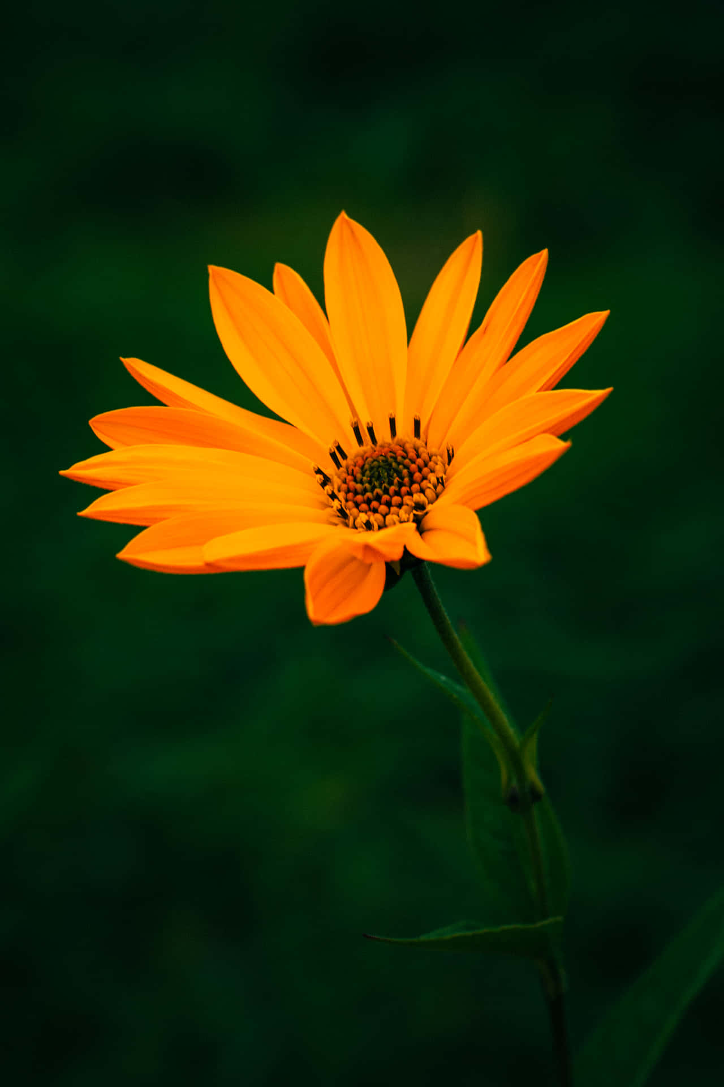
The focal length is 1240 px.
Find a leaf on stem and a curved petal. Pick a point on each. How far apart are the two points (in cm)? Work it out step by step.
Leaf on stem: at (488, 939), depth ~ 15.0 cm
Curved petal: at (190, 466), depth ~ 15.9 cm
Gap in the image plane ~ 6.9 cm
Depth gap = 15.9 - 15.0 = 0.9 cm
Distance = sqrt(gap in the image plane**2 + depth gap**2) = sqrt(6.9**2 + 0.9**2) = 7.0 cm
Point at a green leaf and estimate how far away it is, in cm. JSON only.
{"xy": [508, 842], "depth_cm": 17.3}
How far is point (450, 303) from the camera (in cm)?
16.9
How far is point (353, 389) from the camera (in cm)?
18.0
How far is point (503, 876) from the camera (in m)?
0.171
